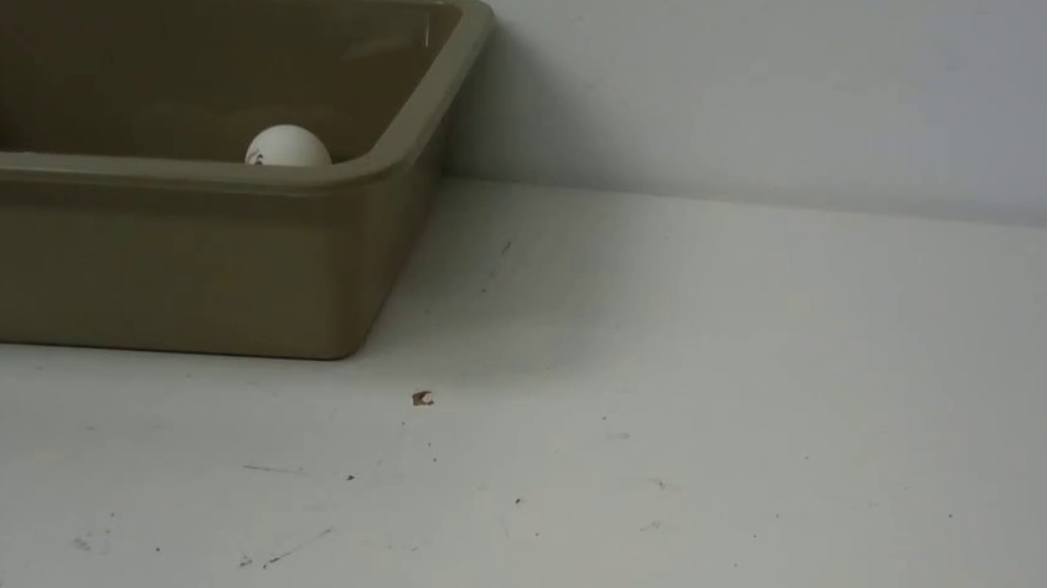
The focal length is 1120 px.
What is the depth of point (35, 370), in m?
0.442
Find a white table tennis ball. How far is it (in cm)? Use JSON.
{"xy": [289, 147], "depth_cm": 53.0}
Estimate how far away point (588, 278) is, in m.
0.511
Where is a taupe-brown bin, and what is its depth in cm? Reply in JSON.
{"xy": [36, 206], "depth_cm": 39.5}
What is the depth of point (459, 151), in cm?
59.3
